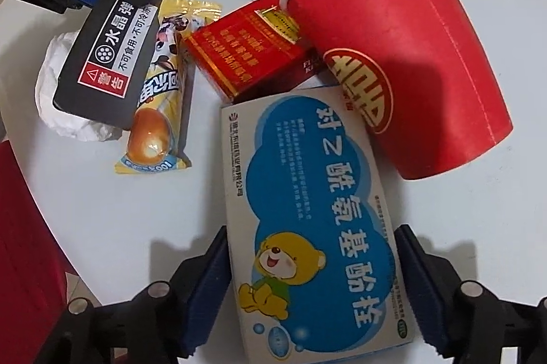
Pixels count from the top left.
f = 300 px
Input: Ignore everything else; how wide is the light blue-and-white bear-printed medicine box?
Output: About 0.06m.
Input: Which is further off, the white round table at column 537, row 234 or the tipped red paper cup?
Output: The white round table.
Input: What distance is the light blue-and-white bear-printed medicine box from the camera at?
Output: About 0.10m.
